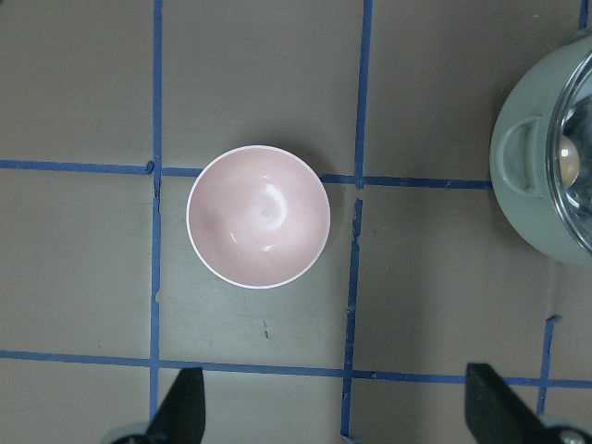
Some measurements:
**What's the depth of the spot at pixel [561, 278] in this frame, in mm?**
It's 511 mm away.

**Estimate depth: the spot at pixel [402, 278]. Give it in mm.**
The camera is 516 mm from the spot at pixel [402, 278].

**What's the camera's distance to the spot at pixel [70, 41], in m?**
Maybe 0.497 m.

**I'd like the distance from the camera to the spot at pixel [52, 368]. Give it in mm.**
I'd estimate 539 mm.

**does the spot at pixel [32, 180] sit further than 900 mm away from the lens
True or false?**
False.

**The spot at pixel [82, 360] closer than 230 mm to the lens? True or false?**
False.

